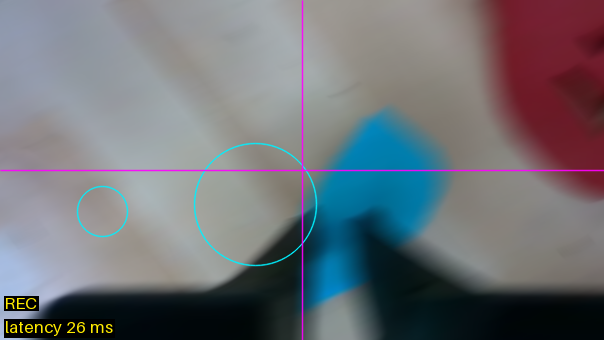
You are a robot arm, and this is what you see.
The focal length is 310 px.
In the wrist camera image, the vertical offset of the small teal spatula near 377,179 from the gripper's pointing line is 2 centimetres up.
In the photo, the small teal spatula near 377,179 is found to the right of the gripper.
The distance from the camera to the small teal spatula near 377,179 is 10 centimetres.
